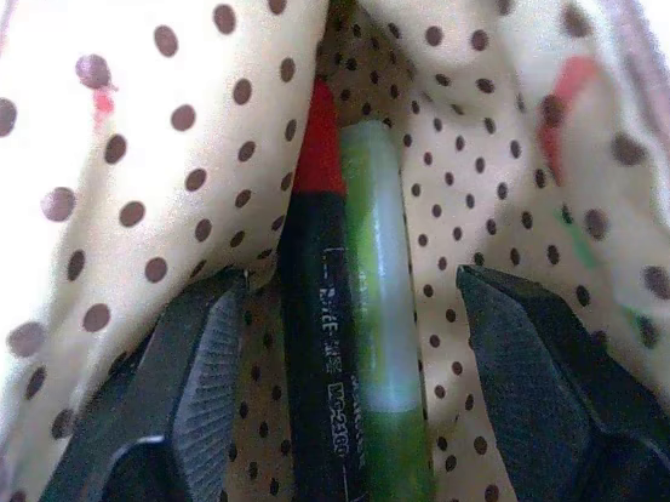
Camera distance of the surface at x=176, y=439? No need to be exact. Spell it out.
Six centimetres.
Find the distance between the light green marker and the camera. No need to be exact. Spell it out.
Twelve centimetres.
